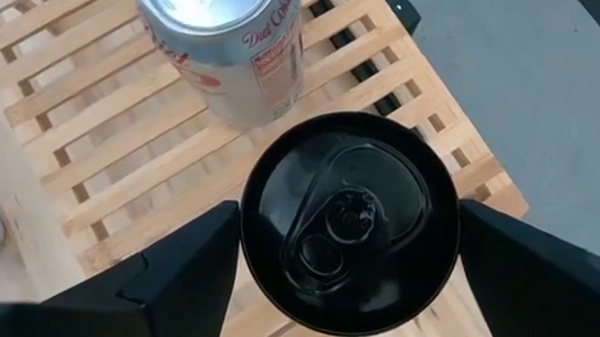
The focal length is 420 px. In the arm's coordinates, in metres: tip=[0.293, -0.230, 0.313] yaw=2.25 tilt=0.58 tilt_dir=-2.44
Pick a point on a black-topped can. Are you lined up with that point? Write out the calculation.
Black-topped can: at (348, 226)
Spot straight below the gripper: (353, 215)
Offset right in the picture ≈ -0.002 m
Offset up in the picture ≈ -0.004 m
Picture right, in the arm's axes = (cos(yaw), sin(yaw)) = (cos(2.25), sin(2.25)) = (-0.628, 0.778)
Picture up, in the arm's axes = (-sin(yaw), cos(yaw)) = (-0.778, -0.628)
Move = offset right * picture right + offset up * picture up = -0.002 * (-0.628, 0.778) + (-0.004) * (-0.778, -0.628) = (0.004, 0.001) m
Goal = tip + move = (0.293, -0.230) + (0.004, 0.001) = (0.297, -0.229) m
Length of the move = sqrt(0.004^2 + 0.001^2) = 0.004 m
Lined up (within 0.02 m)? 0.004 < 0.02, so yes
